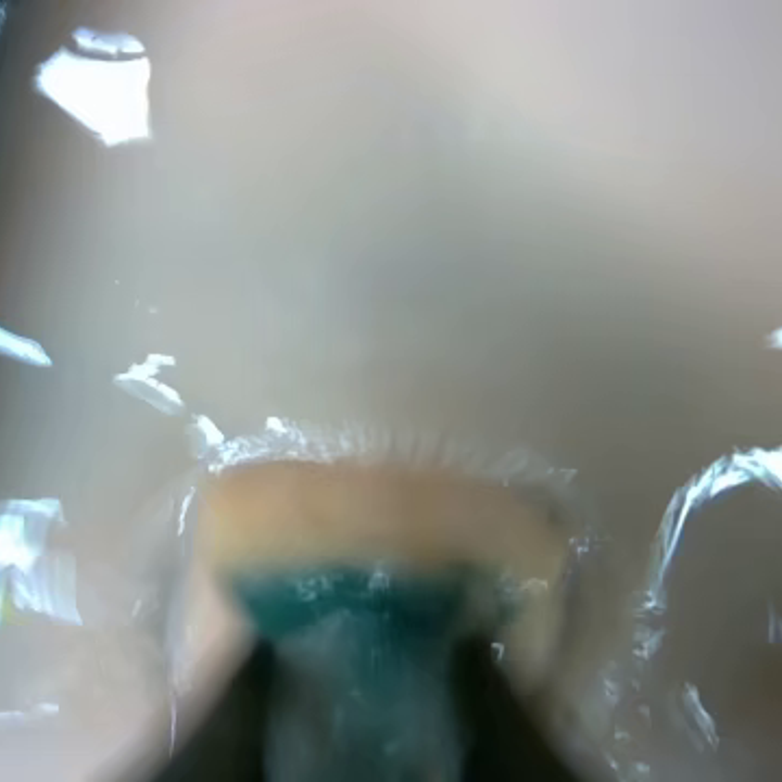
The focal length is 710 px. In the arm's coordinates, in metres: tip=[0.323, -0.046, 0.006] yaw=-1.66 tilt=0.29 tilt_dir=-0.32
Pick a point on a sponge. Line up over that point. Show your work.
Sponge: pixel (370, 598)
Where the gripper would land: (366, 641)
Error right in the picture ≈ 0.001 m
Error up in the picture ≈ 0.005 m
Picture right, in the arm's axes = (cos(yaw), sin(yaw)) = (cos(-1.66), sin(-1.66)) = (-0.089, -0.996)
Picture up, in the arm's axes = (-sin(yaw), cos(yaw)) = (0.996, -0.089)
Move = error right × picture right + error up × picture up = 0.001 × (-0.089, -0.996) + 0.005 × (0.996, -0.089) = (0.005, -0.001) m
Goal = tip + move = (0.323, -0.046) + (0.005, -0.001) = (0.328, -0.047) m
Distance to move = √(0.005² + (-0.001)²) = 0.005 m
Lined up before the move (within 0.02 m)? 0.005 < 0.02, so yes
